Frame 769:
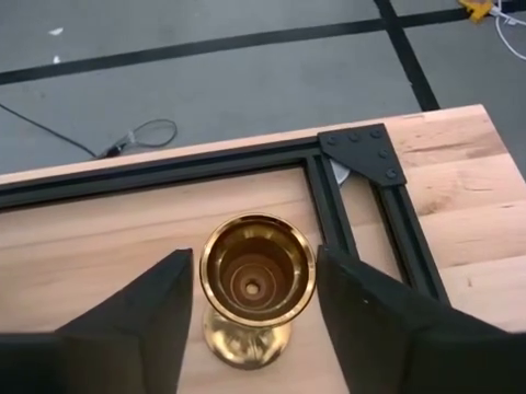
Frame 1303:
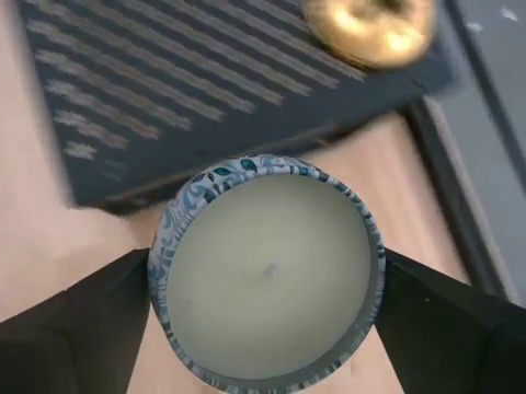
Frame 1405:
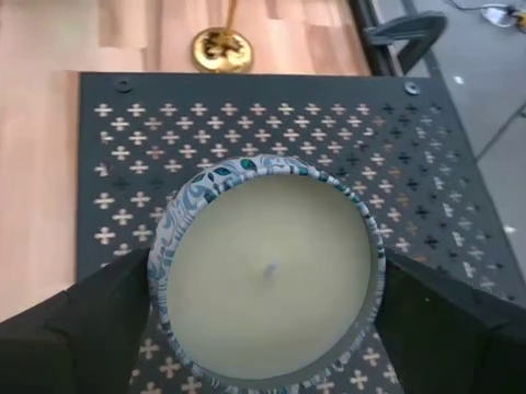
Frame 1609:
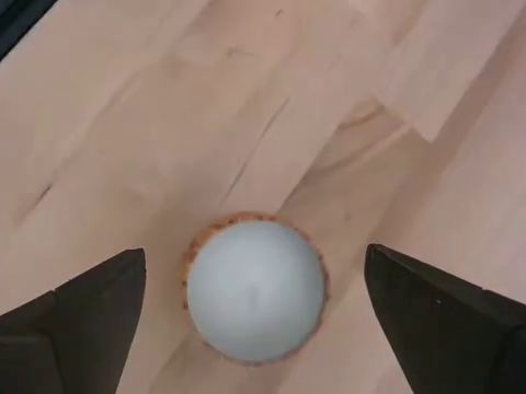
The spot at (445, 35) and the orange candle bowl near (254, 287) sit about 0.18 m from each other.
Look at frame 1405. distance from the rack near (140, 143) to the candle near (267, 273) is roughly 0.11 m
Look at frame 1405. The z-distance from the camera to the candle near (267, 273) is 0.09 m.
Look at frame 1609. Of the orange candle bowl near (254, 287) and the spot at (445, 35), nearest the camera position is the orange candle bowl near (254, 287).
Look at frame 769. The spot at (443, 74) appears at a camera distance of 1.51 m.
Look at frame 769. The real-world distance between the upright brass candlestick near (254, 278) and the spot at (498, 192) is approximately 0.31 m.
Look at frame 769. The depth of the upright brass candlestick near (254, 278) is 0.11 m.
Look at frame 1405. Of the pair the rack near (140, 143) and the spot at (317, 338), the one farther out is the rack near (140, 143).
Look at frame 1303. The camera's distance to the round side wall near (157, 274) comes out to 0.08 m.
